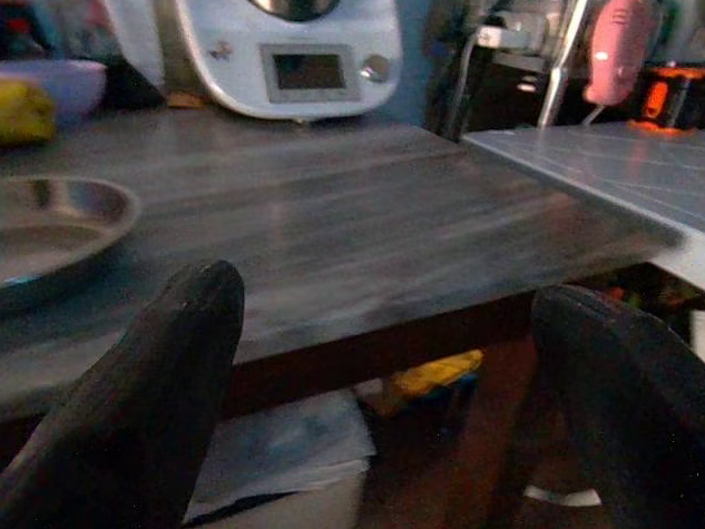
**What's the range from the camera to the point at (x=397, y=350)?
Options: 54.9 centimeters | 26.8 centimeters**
26.8 centimeters

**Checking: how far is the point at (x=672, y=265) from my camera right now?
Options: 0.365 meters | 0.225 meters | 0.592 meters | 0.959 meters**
0.365 meters

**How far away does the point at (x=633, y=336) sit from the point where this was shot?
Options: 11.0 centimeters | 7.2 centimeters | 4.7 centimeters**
7.2 centimeters

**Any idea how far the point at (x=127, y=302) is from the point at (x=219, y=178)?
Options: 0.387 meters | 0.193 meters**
0.193 meters

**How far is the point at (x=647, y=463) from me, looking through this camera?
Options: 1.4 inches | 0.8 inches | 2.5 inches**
2.5 inches

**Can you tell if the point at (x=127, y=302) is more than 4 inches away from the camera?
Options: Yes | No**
Yes

